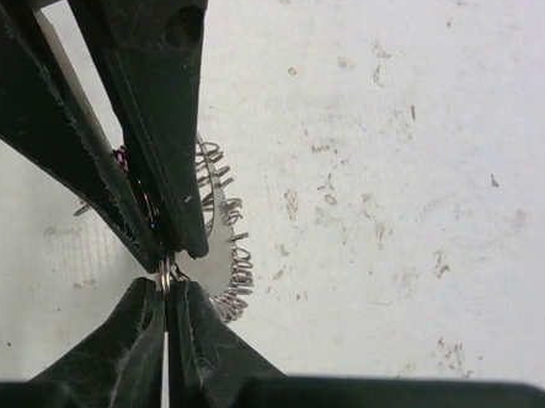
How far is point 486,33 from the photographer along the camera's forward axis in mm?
513

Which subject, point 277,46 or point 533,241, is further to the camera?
point 533,241

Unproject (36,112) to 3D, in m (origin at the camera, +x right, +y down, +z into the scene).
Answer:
(-0.041, -0.016, 0.089)

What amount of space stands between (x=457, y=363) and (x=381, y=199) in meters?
0.13

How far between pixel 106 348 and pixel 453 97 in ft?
1.45

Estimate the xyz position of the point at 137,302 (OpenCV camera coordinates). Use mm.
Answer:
(-29, 22, 113)

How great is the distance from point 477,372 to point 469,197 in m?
0.14

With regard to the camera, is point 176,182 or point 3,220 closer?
point 176,182

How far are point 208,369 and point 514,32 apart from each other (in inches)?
20.95

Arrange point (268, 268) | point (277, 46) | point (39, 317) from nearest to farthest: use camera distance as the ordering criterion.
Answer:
point (39, 317), point (268, 268), point (277, 46)

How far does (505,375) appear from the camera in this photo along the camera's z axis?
442mm

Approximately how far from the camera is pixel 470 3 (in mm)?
511

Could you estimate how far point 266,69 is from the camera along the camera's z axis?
0.40 m

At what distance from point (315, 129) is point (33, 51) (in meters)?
0.34

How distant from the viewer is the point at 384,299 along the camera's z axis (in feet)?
1.33

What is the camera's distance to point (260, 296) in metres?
0.36

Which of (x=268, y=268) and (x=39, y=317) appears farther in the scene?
(x=268, y=268)

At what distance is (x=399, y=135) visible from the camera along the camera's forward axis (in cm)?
44.3

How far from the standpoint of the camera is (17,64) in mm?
78

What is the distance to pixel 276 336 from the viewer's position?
0.36 m

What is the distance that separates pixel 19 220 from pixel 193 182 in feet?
0.71

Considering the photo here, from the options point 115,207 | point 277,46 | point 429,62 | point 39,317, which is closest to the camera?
point 115,207

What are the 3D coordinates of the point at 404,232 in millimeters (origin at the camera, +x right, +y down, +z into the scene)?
(97, 22, 426)
